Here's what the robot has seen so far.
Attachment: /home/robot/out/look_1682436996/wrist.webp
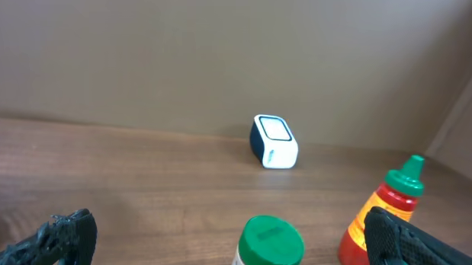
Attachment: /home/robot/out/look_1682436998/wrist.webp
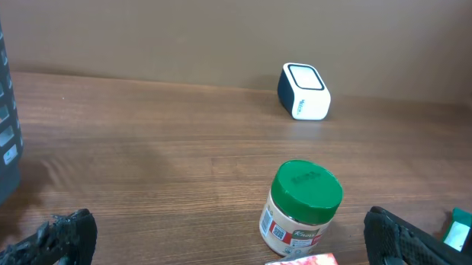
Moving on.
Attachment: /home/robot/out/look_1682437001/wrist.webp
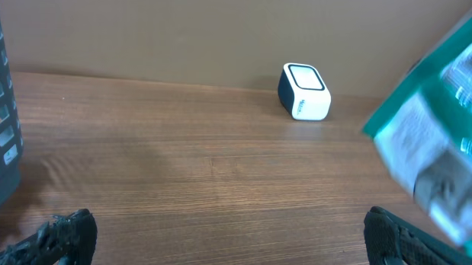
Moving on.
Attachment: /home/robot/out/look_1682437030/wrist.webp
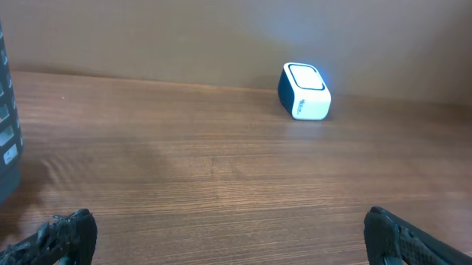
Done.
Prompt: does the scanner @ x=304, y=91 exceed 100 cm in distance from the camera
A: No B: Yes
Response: A: No

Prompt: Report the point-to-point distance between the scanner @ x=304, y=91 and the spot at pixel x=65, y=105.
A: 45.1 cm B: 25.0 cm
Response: A: 45.1 cm

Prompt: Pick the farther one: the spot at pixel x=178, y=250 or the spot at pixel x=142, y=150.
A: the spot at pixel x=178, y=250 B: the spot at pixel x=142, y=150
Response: B: the spot at pixel x=142, y=150

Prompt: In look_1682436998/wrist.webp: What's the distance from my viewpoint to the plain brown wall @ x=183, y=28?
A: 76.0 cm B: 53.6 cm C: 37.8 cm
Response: B: 53.6 cm

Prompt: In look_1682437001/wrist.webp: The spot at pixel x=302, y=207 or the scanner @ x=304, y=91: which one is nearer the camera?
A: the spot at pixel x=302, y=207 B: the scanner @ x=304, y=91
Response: A: the spot at pixel x=302, y=207

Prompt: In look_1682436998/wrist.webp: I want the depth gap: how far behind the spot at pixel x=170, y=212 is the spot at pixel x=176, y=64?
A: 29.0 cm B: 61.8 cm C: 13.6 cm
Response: A: 29.0 cm

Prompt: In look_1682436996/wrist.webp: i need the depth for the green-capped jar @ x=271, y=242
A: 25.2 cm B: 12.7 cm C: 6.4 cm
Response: A: 25.2 cm

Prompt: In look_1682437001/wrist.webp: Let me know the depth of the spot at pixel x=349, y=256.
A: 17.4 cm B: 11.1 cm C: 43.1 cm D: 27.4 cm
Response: D: 27.4 cm

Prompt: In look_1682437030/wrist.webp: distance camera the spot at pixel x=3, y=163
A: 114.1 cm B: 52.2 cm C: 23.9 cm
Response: C: 23.9 cm

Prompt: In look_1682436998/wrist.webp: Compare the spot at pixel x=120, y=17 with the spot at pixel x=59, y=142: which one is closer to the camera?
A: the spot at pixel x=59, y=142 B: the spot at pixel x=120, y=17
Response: A: the spot at pixel x=59, y=142

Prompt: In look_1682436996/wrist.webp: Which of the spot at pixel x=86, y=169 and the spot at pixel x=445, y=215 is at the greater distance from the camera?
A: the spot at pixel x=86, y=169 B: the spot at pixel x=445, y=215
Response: B: the spot at pixel x=445, y=215

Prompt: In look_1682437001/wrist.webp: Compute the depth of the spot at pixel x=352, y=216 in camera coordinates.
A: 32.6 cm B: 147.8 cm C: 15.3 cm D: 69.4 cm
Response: A: 32.6 cm

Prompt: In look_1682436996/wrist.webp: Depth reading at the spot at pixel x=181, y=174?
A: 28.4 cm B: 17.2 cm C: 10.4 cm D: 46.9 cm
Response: D: 46.9 cm

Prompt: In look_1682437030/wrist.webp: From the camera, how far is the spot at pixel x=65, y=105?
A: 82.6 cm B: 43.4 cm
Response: B: 43.4 cm

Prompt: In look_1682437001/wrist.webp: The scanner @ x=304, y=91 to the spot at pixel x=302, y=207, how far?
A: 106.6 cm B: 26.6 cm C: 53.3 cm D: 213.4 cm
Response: B: 26.6 cm

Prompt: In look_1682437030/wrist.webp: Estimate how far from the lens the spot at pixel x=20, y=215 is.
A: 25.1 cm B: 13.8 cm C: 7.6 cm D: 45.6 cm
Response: A: 25.1 cm

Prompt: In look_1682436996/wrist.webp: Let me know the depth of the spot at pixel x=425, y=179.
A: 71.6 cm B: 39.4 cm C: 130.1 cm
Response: A: 71.6 cm

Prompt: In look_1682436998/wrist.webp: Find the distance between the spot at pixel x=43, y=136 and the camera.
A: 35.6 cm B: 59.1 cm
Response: A: 35.6 cm

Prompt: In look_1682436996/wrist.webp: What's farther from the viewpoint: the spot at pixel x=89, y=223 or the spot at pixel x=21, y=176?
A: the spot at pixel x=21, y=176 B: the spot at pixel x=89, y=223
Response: A: the spot at pixel x=21, y=176

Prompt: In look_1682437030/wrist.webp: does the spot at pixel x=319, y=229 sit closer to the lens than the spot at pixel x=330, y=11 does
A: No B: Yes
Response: B: Yes

